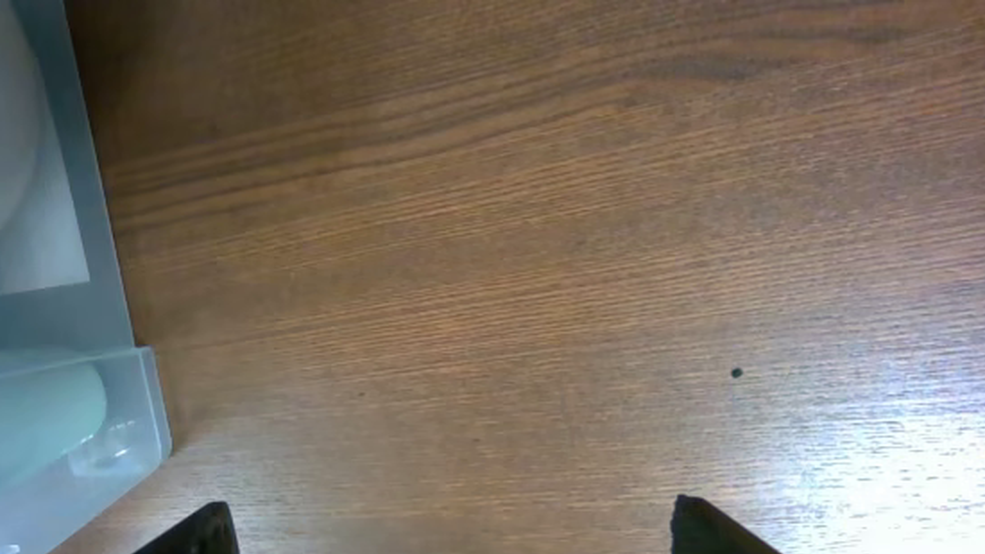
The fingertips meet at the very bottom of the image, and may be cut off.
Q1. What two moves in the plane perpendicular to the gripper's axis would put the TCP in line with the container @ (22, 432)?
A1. left: 19.2 cm, down: 8.5 cm

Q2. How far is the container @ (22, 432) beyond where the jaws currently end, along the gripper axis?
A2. 14.5 cm

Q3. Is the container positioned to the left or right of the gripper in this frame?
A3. left

